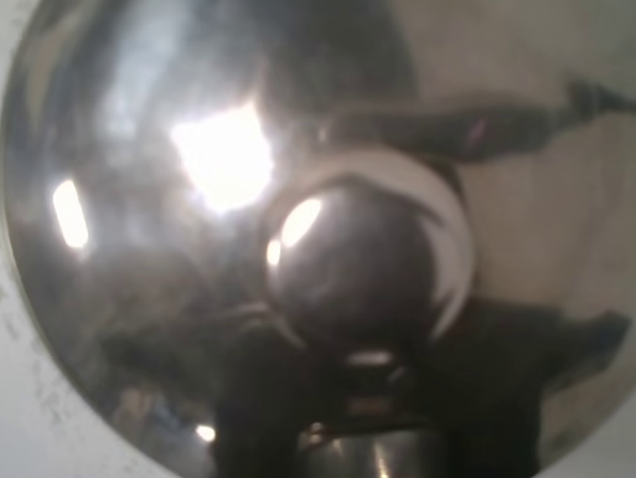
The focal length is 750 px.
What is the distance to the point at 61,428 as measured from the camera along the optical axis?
0.20 meters

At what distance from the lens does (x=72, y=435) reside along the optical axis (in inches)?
8.10

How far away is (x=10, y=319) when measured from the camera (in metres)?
0.20

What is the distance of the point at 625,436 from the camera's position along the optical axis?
199mm

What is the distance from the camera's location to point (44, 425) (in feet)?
0.67

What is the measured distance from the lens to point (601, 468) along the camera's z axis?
0.20m

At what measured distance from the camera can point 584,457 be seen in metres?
0.20

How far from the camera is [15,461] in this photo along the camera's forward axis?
0.21m
